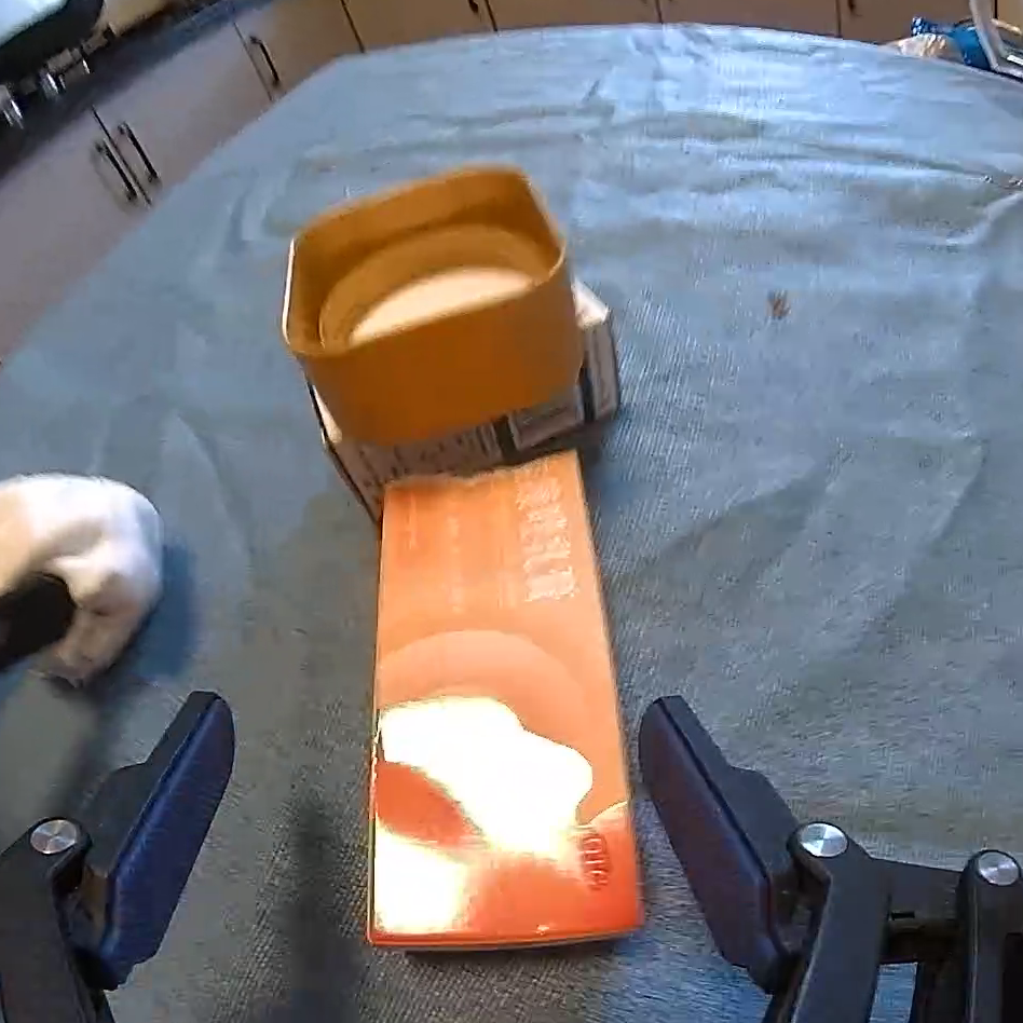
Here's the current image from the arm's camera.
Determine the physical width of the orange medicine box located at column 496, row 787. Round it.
around 4 cm
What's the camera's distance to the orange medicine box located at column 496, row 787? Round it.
around 11 cm
